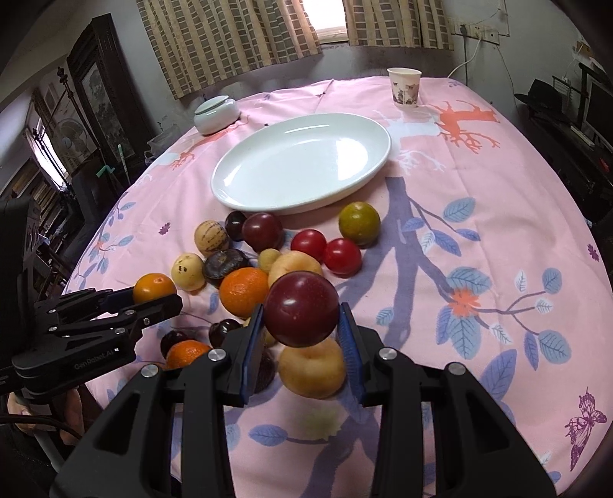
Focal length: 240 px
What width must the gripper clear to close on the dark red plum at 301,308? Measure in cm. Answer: 3.7
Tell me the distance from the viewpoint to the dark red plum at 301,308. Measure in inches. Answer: 4.1
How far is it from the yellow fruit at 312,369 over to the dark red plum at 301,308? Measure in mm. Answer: 54
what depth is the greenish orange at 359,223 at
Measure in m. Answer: 0.196
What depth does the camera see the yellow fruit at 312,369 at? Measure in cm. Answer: 13.1
